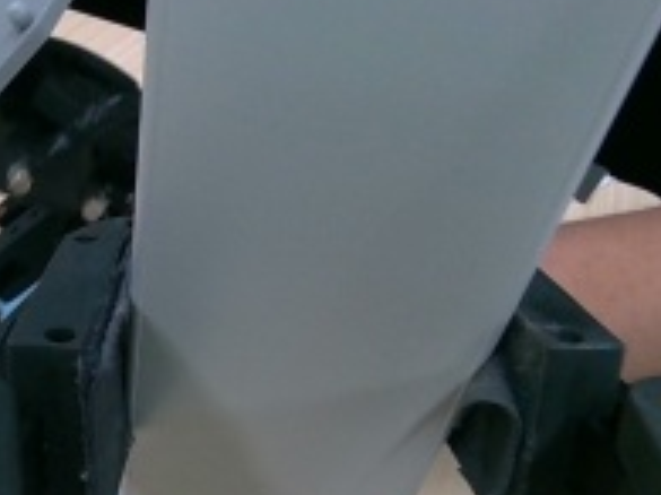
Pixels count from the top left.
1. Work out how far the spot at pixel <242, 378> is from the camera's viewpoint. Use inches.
3.4 inches.
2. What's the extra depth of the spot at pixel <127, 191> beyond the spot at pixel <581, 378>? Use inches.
4.5 inches.
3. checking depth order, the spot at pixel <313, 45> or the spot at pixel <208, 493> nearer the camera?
The spot at pixel <313, 45>.
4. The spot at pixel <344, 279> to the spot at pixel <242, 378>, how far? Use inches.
0.7 inches.
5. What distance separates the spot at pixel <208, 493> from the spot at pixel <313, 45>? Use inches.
2.5 inches.
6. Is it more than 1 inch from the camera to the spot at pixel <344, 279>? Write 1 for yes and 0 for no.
1
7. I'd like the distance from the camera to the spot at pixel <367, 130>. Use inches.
2.7 inches.
